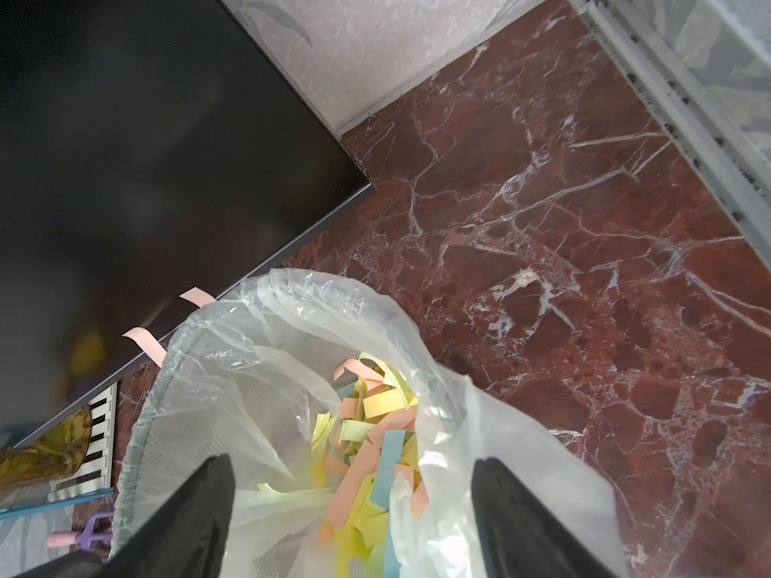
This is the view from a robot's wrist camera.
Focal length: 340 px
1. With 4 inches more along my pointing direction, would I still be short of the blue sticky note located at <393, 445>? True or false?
True.
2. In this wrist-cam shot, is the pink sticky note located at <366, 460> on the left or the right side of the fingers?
Right.
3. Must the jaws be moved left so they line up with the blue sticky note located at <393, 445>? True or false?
False.
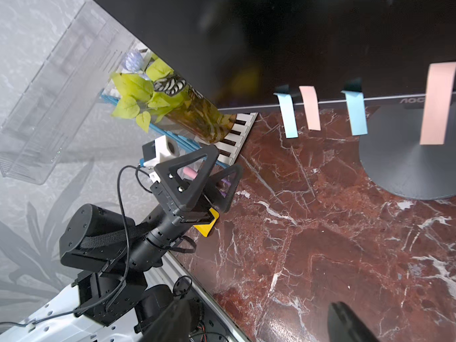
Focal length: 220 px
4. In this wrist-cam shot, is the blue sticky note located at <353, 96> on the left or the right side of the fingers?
Right.
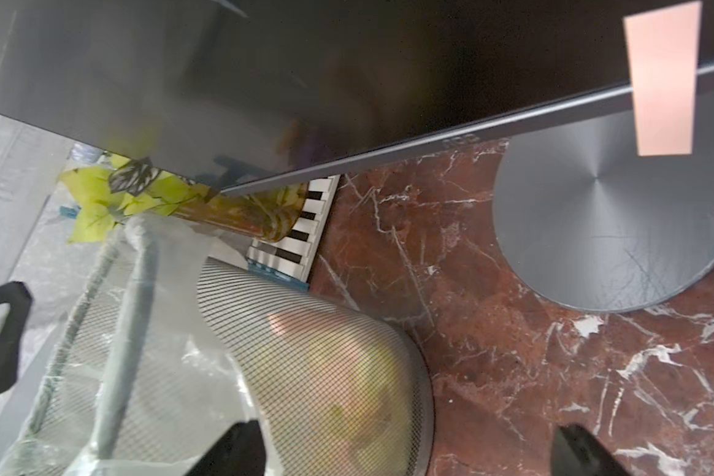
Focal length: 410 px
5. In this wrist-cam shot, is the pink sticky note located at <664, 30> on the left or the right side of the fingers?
Right.
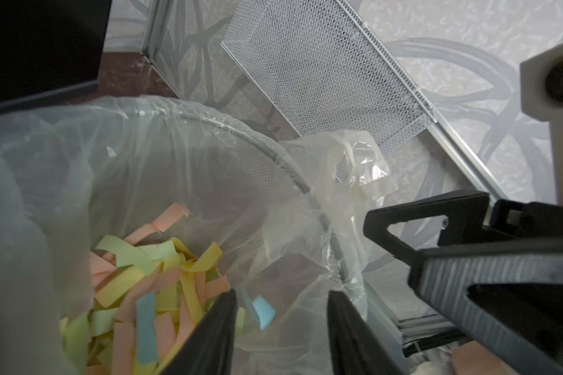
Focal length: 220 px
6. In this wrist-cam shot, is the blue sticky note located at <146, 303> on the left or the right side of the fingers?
Left.
